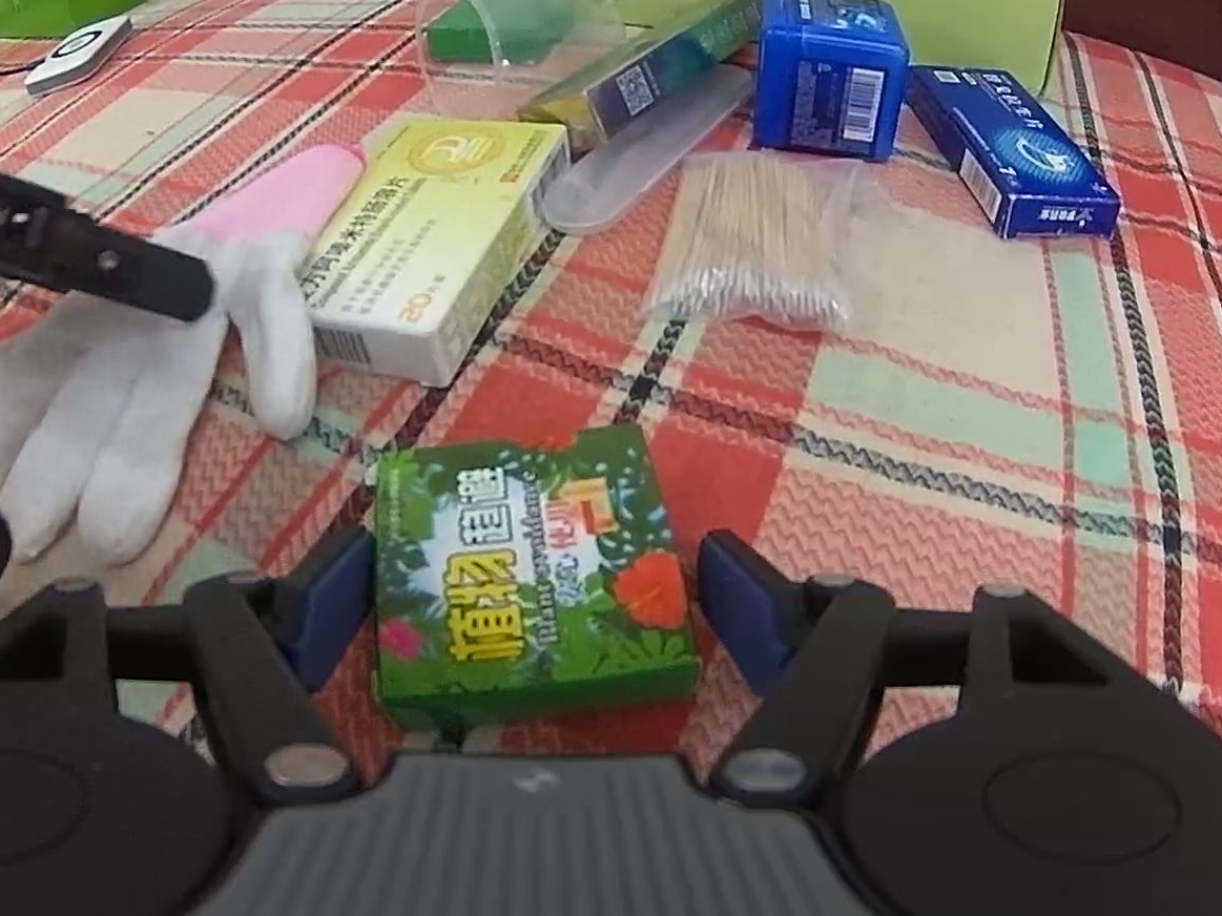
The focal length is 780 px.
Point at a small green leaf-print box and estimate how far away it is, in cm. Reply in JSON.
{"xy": [533, 576], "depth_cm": 13.4}
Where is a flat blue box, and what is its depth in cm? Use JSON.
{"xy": [1011, 150], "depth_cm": 25.3}
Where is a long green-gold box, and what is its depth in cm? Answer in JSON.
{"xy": [643, 71], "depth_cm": 28.3}
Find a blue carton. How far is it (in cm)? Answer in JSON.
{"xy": [832, 77], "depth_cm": 26.2}
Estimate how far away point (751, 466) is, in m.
0.185
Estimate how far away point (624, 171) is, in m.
0.271
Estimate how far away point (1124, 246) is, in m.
0.236
